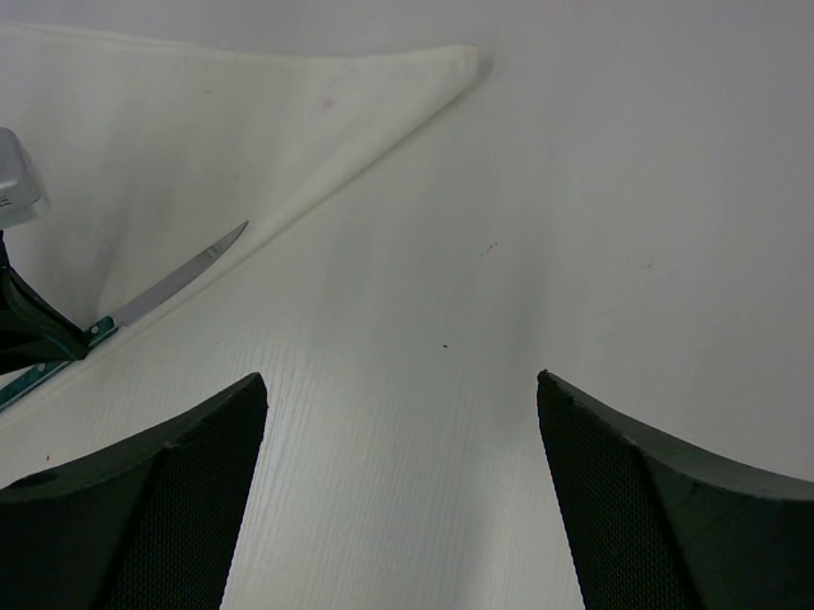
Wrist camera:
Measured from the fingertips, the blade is 260 mm away.
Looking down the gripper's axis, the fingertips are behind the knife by 149 mm.
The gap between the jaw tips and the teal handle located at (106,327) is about 296 mm.
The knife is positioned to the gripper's left.
